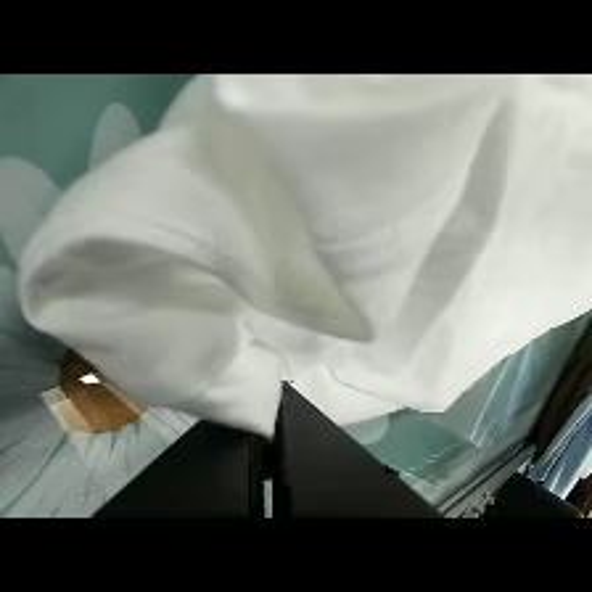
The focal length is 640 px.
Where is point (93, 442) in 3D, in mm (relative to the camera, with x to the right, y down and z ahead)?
(-46, 35, 162)

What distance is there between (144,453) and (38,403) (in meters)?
0.044

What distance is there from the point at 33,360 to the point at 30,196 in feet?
0.120

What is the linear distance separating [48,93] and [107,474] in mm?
102

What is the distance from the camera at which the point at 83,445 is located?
0.523 ft

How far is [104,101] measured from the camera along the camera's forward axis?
12.3 cm

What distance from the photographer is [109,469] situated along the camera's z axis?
0.562ft

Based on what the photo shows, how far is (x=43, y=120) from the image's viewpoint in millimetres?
115

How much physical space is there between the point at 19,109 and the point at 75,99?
0.036ft

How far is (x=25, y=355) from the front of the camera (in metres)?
0.134

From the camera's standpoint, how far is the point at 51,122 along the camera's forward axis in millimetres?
117

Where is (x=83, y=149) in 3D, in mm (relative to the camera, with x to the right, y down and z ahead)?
(-38, -31, 124)

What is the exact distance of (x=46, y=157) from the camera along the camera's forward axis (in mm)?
119

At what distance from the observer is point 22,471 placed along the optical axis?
0.486 feet

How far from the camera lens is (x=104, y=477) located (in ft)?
0.561

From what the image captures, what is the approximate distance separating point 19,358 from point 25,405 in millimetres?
13

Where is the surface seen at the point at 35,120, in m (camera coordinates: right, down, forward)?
(-0.043, -0.034, 0.114)

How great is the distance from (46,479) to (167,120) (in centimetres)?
9.1
